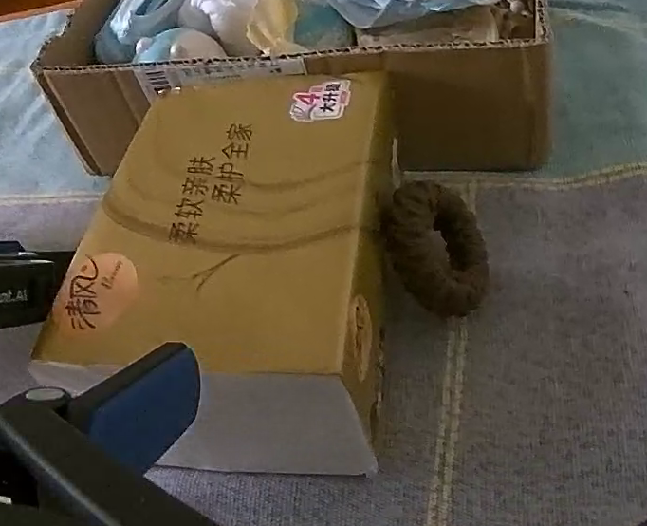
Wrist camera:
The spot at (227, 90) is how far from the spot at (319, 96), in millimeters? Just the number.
39
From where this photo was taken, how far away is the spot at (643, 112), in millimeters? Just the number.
283
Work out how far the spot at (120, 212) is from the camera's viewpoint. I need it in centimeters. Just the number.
22.6
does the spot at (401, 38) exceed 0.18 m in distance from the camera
yes
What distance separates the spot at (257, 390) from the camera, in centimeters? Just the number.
18.0
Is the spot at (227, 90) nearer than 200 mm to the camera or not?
no
